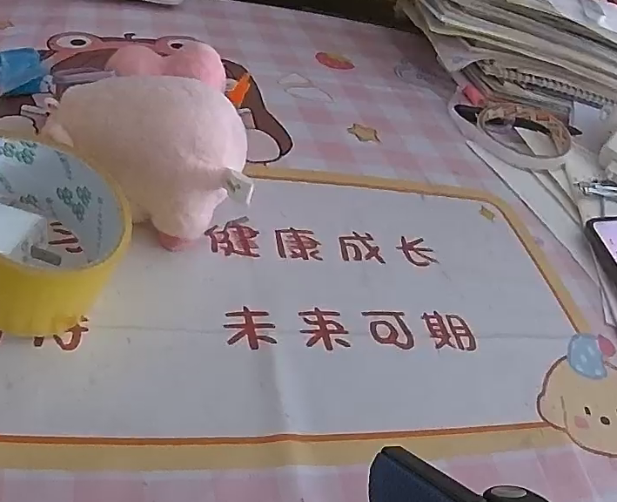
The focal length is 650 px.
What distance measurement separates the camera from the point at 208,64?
38.5cm

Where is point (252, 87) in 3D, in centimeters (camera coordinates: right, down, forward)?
(-4.1, -12.9, 50.1)

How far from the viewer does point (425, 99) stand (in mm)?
571

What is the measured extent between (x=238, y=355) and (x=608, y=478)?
196 mm

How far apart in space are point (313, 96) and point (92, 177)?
0.27 metres

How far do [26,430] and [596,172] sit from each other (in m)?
0.49

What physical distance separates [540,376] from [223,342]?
17.1cm

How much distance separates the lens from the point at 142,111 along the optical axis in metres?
0.30

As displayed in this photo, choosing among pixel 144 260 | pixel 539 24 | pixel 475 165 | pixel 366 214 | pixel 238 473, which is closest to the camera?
pixel 238 473

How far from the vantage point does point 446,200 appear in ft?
1.45

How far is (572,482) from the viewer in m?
0.28

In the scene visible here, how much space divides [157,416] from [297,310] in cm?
9.4

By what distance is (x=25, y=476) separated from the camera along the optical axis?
0.21m

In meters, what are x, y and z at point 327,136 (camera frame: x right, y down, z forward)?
(0.015, -0.082, 0.467)

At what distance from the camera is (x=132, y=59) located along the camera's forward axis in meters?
0.38

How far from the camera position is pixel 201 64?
0.38 metres

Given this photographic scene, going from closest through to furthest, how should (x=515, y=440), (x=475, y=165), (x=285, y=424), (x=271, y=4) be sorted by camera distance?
(x=285, y=424)
(x=515, y=440)
(x=475, y=165)
(x=271, y=4)

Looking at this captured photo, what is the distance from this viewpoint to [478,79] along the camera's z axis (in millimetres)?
597

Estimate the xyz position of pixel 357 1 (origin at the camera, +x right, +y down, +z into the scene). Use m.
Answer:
(0.067, -0.291, 0.725)

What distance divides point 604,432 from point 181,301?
0.23 metres

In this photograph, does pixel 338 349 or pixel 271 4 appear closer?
pixel 338 349

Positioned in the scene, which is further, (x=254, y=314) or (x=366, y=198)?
(x=366, y=198)
